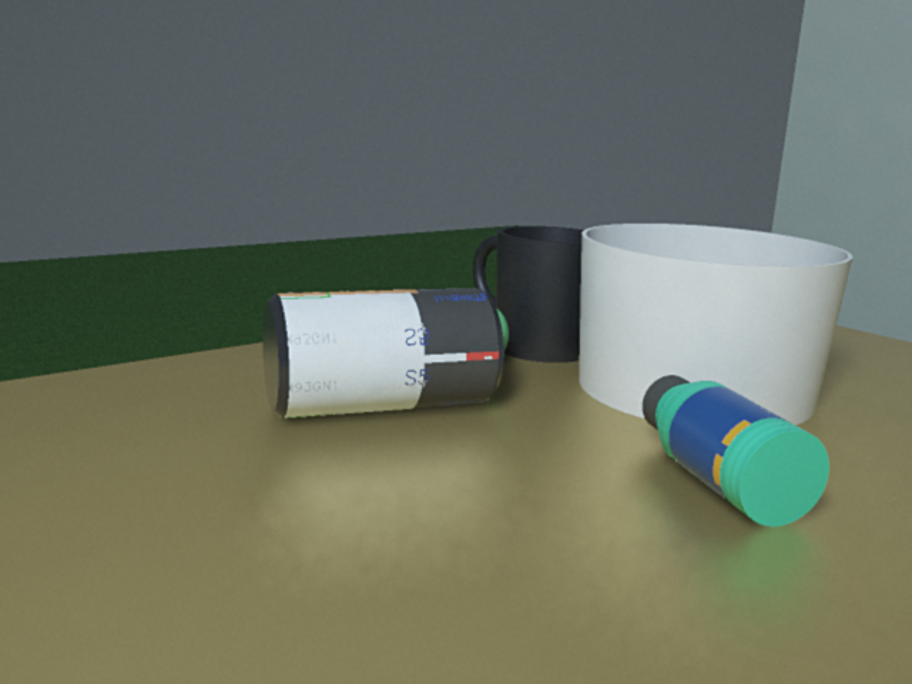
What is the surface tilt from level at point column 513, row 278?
87°
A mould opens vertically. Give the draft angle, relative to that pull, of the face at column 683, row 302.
4°
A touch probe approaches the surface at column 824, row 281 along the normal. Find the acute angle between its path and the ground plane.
4°
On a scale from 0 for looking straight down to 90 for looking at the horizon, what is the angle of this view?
75°
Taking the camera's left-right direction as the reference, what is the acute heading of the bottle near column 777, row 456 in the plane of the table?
74°
